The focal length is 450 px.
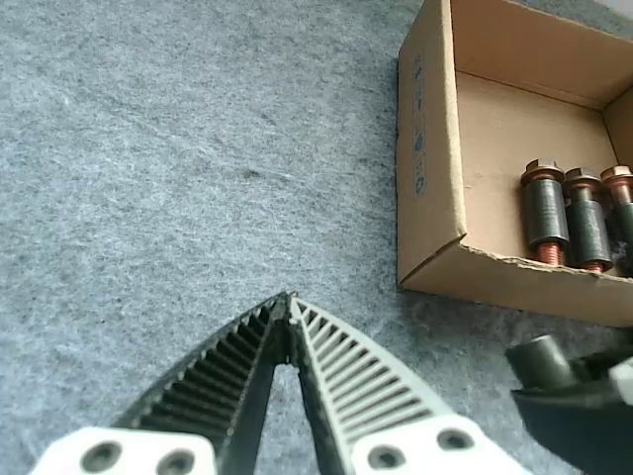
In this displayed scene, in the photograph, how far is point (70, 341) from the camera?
160mm

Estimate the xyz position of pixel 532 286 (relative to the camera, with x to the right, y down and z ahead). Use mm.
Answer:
(87, 20, 180)

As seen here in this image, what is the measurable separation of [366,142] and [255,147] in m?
0.06

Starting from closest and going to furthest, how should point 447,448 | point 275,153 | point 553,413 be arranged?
point 447,448 < point 553,413 < point 275,153

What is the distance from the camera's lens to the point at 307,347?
0.355ft

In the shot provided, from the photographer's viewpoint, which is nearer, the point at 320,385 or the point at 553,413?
the point at 320,385

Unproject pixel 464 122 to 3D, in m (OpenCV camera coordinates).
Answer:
(0.085, -0.066, 0.256)

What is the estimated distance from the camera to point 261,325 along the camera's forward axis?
116 mm

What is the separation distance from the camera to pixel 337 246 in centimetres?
20.3

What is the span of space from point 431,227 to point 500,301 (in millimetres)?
56

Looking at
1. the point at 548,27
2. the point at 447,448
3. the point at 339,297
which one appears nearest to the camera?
the point at 447,448

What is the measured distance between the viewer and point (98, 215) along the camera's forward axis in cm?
18.3

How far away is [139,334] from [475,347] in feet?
0.46

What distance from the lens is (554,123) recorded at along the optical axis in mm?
275

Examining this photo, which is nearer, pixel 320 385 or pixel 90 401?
pixel 320 385

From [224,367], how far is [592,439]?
0.343ft

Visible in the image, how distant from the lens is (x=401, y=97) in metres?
0.25

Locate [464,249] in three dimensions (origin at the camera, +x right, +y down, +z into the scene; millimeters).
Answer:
(53, 5, 159)

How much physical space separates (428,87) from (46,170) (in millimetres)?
171

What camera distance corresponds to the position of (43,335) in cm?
15.8

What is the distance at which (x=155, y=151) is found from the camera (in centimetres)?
20.2

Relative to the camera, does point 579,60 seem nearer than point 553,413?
No
